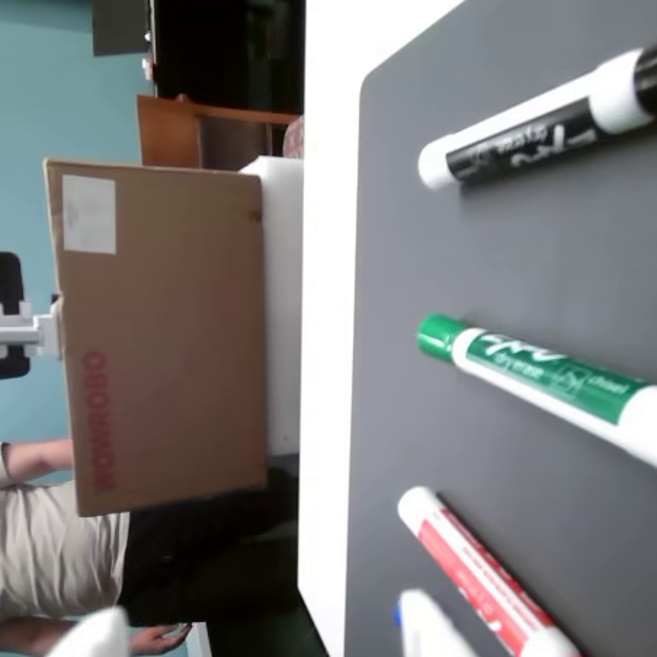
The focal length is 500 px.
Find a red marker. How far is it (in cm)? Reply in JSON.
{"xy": [528, 633], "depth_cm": 15.8}
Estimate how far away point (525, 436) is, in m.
0.176
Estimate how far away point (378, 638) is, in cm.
29.8
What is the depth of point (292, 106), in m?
2.888
